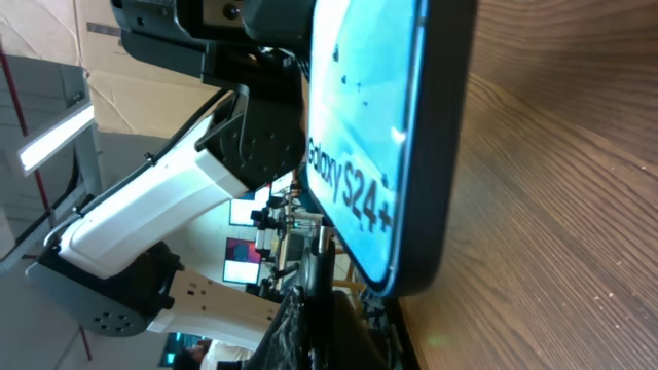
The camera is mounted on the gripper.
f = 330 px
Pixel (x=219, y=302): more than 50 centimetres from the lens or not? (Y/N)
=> N
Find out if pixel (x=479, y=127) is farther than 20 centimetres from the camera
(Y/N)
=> Y
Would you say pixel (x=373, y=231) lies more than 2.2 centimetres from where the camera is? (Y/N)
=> Y
